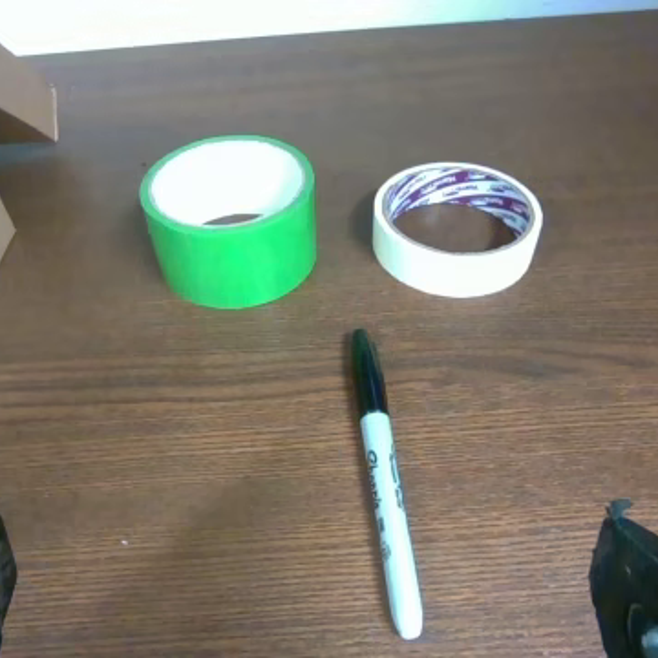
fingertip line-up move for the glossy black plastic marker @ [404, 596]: 3 centimeters right and 10 centimeters down
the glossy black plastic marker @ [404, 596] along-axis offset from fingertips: 7 centimeters
